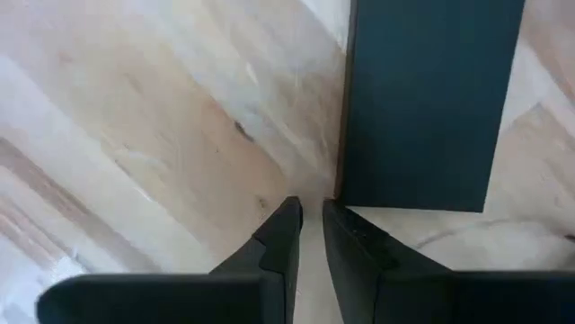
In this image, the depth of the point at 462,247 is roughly 11.1 centimeters.
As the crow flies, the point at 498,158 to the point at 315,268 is 7.8 centimeters.
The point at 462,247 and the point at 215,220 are 9.5 centimeters apart.
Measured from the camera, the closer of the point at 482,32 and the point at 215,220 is the point at 482,32.
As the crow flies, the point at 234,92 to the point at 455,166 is 8.0 centimeters.
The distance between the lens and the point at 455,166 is 9.8 centimeters.
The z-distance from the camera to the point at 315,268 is 11.5 centimeters.
